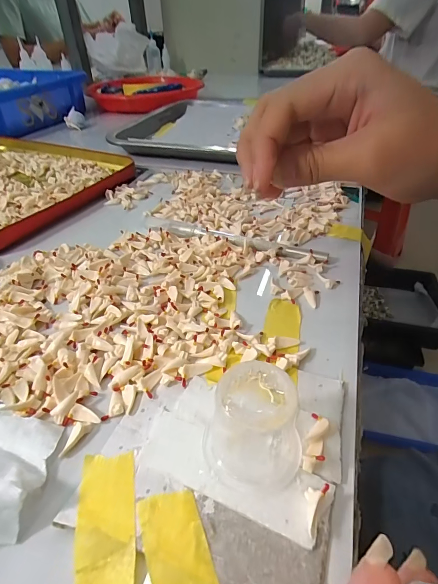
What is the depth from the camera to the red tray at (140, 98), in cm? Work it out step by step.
Edge pixels: (86, 88), (202, 88)
Actual size across the line of sight ≈ 22.6 cm
Apparent size = 202 − 86 = 116 px
Focal length ≈ 350 px
Depth = focal length × actual size / apparent size = 350 × 22.6 / 116 = 68.2 cm
